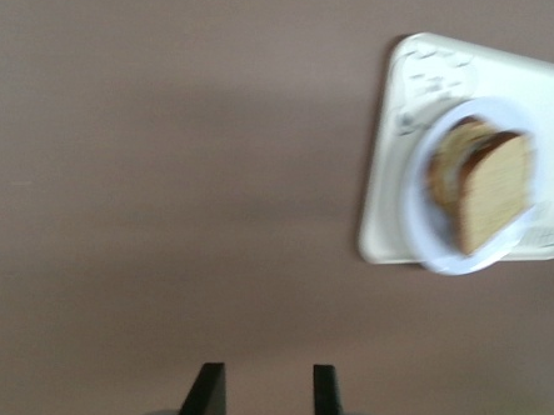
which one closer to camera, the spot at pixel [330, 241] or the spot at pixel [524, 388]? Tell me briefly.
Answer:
Closer: the spot at pixel [330, 241]
